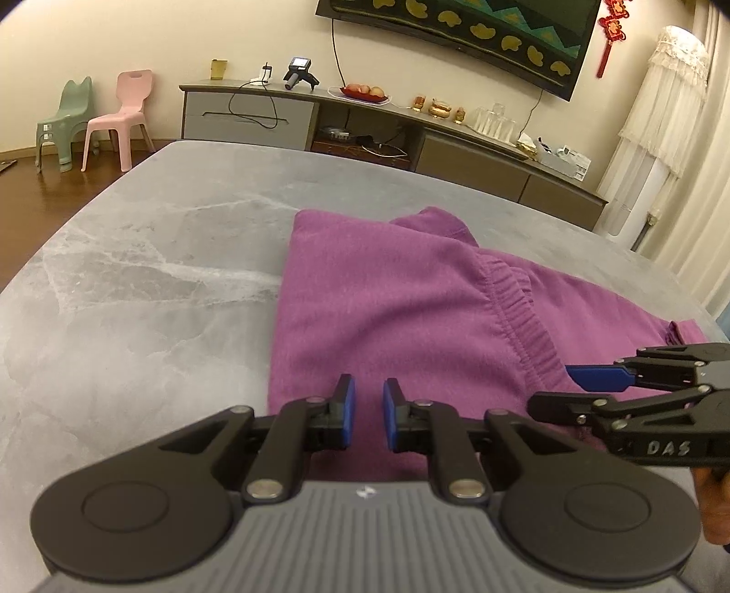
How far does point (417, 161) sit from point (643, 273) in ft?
3.862

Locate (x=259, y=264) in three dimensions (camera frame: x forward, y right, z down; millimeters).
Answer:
(250, -81, -36)

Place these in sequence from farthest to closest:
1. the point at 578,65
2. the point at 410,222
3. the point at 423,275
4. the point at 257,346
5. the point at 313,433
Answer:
the point at 578,65 > the point at 410,222 > the point at 423,275 > the point at 257,346 > the point at 313,433

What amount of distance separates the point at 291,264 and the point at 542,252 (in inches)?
14.13

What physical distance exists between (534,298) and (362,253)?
0.179 m

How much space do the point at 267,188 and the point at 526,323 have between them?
301 mm

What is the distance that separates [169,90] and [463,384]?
2.136 metres

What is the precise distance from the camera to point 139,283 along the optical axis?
202mm

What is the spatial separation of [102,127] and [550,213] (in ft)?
8.170

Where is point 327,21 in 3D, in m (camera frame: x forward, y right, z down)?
(1.249, -0.199, -1.465)

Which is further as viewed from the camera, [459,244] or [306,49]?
[306,49]

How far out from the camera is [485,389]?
18.5cm

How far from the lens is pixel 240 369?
0.177 metres

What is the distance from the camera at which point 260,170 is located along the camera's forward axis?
393 mm

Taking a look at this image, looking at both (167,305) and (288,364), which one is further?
(167,305)

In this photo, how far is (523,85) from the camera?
1.472 metres

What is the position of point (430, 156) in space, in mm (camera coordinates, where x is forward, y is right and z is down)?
(1449, 298, -718)

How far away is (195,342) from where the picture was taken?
181 millimetres

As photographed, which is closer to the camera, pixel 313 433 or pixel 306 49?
pixel 313 433

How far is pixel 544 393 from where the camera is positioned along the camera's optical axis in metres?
0.162

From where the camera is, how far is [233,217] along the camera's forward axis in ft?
0.958

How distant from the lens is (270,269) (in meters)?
0.248

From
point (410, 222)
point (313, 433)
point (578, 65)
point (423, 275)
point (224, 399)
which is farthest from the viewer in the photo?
point (578, 65)
